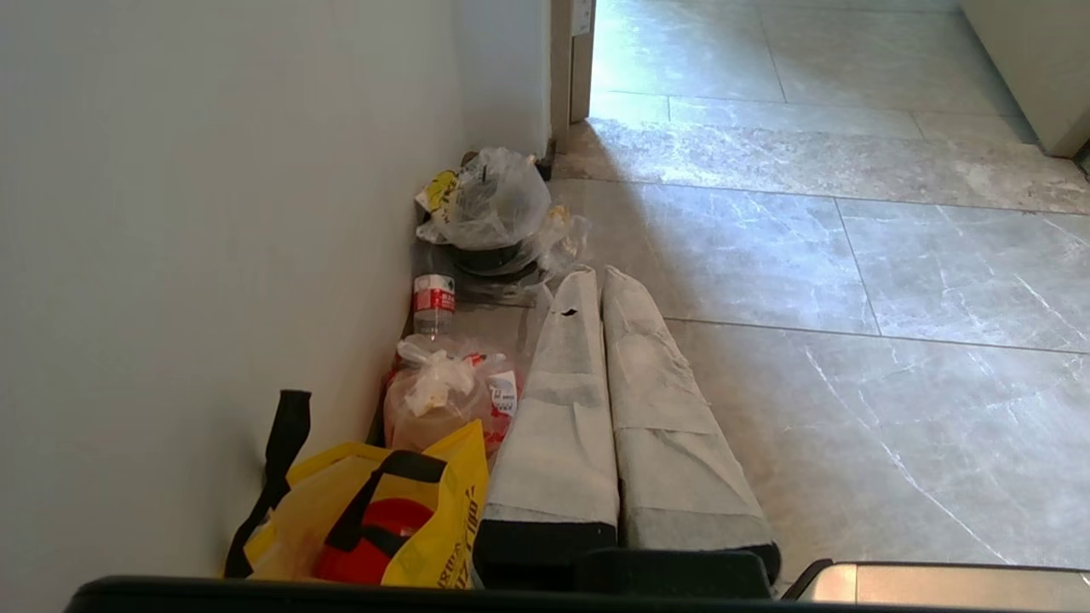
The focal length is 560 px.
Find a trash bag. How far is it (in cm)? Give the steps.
Location: (486, 201)
Opposite edges: (423, 239), (539, 175)
Size in pixels = sqrt((539 - 423)^2 + (239 - 175)^2) = 132 px
True size: about 20.8 cm
Depth = focal length * true size / size in pixels = 560 * 20.8 / 132 = 88.2 cm
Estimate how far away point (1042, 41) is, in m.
1.324
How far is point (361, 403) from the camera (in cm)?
72.9
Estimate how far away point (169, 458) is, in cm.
39.0
